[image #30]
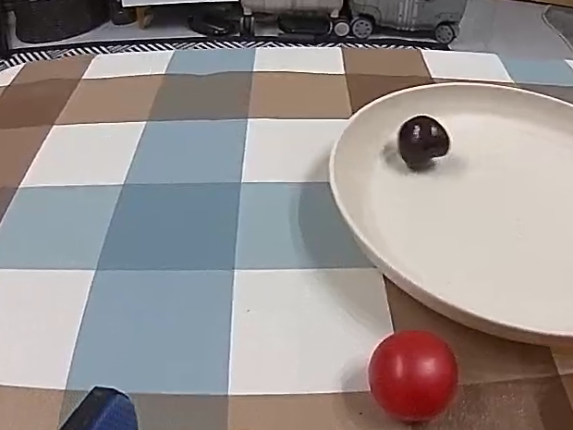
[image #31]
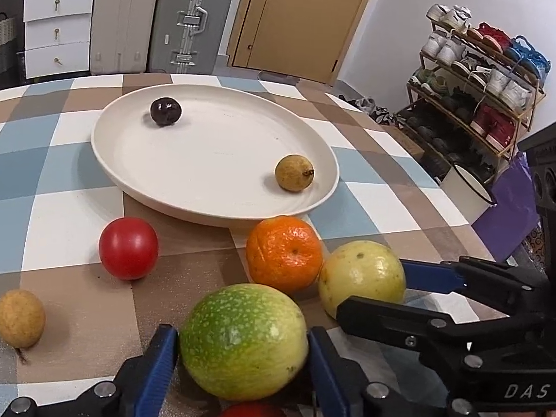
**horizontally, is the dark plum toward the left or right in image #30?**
right

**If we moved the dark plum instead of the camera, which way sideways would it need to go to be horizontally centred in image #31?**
right

